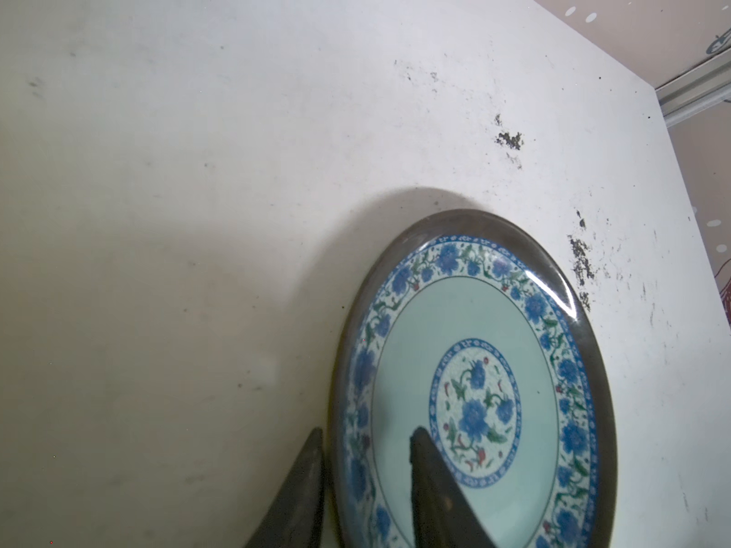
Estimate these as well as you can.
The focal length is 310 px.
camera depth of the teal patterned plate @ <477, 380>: 13.4 cm
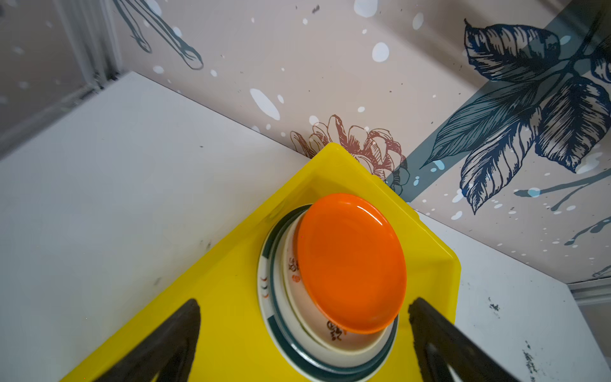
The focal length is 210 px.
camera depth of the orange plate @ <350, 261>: 25.8 cm
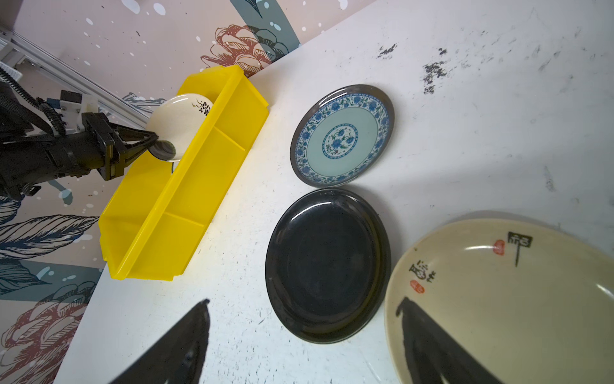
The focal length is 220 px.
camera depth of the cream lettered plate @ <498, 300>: 16.1 cm
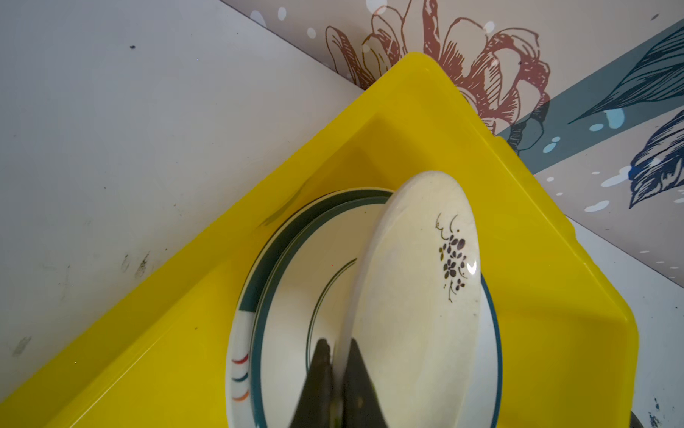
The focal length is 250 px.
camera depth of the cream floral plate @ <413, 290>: 15.1 cm
